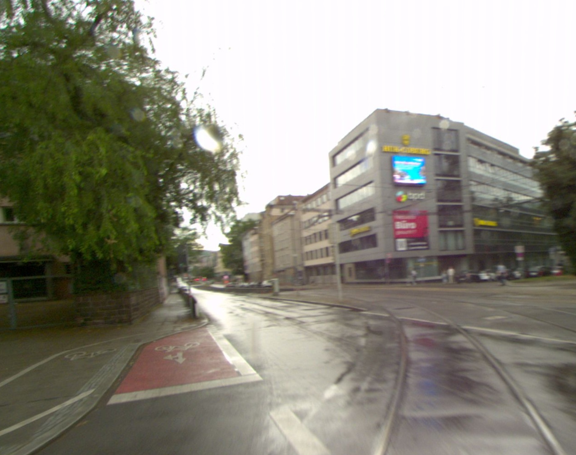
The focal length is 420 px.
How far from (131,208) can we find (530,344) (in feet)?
45.3

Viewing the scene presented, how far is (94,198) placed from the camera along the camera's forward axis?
1647 cm

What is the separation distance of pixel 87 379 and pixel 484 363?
23.5ft

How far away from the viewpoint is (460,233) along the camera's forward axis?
4777 cm

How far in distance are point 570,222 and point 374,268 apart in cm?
2890

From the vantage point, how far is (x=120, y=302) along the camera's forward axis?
18.4 meters

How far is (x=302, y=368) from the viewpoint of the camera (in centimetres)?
768

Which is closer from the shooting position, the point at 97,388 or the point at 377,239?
the point at 97,388

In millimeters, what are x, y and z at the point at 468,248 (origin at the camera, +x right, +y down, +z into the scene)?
(21928, 2254, 47094)

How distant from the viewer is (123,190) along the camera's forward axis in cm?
1878

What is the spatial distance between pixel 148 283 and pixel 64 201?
35.7 feet

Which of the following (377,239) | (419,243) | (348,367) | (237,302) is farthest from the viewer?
(377,239)

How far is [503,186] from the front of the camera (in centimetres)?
5456

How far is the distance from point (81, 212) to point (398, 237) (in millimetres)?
34961

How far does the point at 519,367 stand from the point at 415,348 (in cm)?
270

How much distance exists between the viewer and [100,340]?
14813 mm

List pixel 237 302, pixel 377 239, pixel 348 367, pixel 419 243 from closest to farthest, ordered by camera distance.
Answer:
1. pixel 348 367
2. pixel 237 302
3. pixel 419 243
4. pixel 377 239

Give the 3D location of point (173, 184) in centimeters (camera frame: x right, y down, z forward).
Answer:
(-484, -182, 2122)

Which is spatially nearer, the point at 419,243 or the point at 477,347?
the point at 477,347

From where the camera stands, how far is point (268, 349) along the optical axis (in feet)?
33.3

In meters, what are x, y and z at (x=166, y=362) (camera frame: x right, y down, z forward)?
(-2.54, 3.00, 9.75)

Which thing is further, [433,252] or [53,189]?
[433,252]

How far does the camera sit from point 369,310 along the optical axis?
17396 mm
